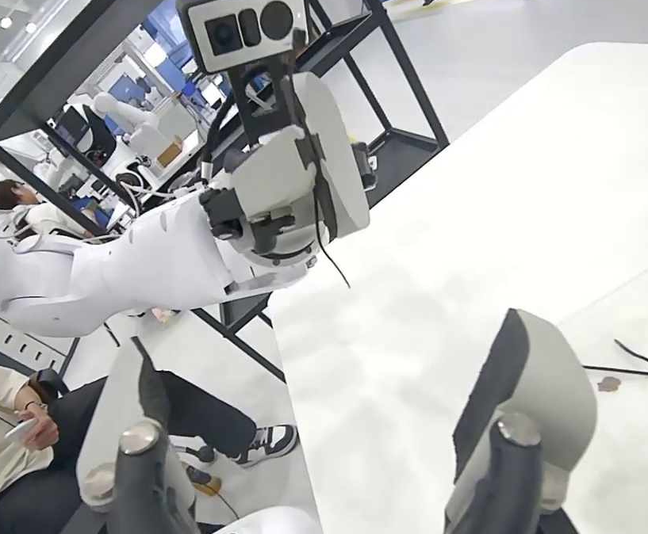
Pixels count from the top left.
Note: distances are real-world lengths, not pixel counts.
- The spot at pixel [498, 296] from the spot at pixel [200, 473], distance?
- 131.2 centimetres
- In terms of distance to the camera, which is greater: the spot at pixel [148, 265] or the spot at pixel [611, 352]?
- the spot at pixel [148, 265]
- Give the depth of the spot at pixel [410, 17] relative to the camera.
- 398.8 centimetres
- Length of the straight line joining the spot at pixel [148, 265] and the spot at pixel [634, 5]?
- 241.4 centimetres
